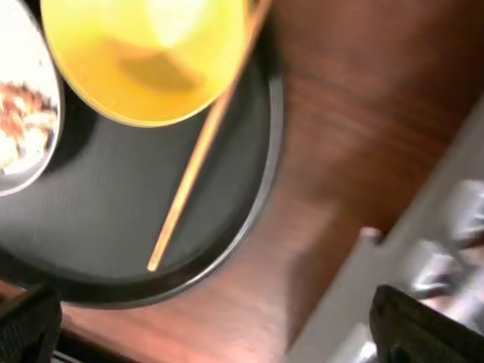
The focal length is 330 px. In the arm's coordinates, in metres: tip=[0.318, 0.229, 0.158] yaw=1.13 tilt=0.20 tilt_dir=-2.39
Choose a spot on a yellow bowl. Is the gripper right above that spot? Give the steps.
Yellow bowl: pixel (143, 51)
Spot straight below the gripper: (256, 153)
Gap right in the picture ≈ -0.081 m
Gap up in the picture ≈ 0.070 m
Picture right, in the arm's axes = (cos(yaw), sin(yaw)) = (cos(1.13), sin(1.13)) = (0.427, 0.904)
Picture up, in the arm's axes = (-sin(yaw), cos(yaw)) = (-0.904, 0.427)
Move = gap right × picture right + gap up × picture up = -0.081 × (0.427, 0.904) + 0.070 × (-0.904, 0.427) = (-0.098, -0.043) m
Target = tip + move = (0.318, 0.229) + (-0.098, -0.043) = (0.220, 0.186) m
Distance to move = √((-0.098)² + (-0.043)²) = 0.107 m
Lined up (within 0.02 m)? 0.107 ≥ 0.02, so no
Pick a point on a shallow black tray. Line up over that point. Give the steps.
Shallow black tray: pixel (63, 235)
Spot straight below the gripper: (256, 153)
Gap right in the picture ≈ -0.180 m
Gap up in the picture ≈ -0.093 m
Picture right, in the arm's axes = (cos(yaw), sin(yaw)) = (cos(1.13), sin(1.13)) = (0.427, 0.904)
Picture up, in the arm's axes = (-sin(yaw), cos(yaw)) = (-0.904, 0.427)
Move = gap right × picture right + gap up × picture up = -0.180 × (0.427, 0.904) + (-0.093) × (-0.904, 0.427) = (0.007, -0.202) m
Target = tip + move = (0.318, 0.229) + (0.007, -0.202) = (0.325, 0.027) m
Distance to move = √(0.007² + (-0.202)²) = 0.202 m
Lined up to begin with (within 0.02 m)? 0.202 ≥ 0.02, so no
